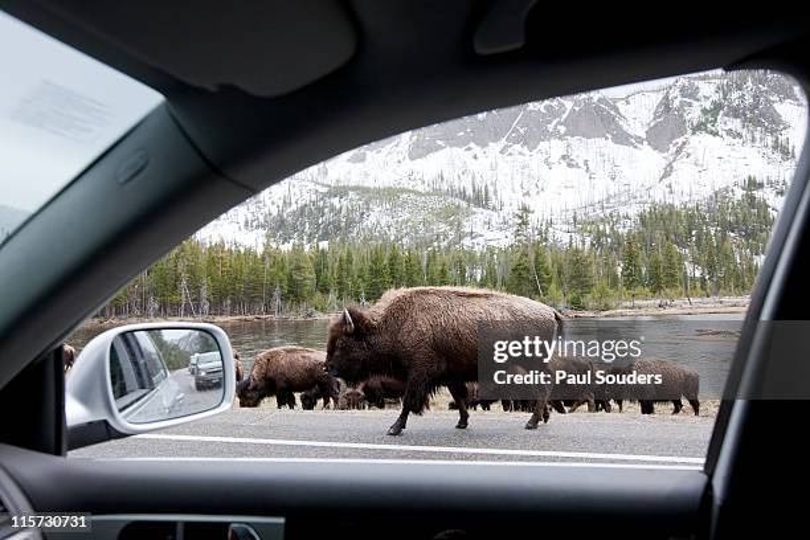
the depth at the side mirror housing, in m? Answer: 1.5 metres.
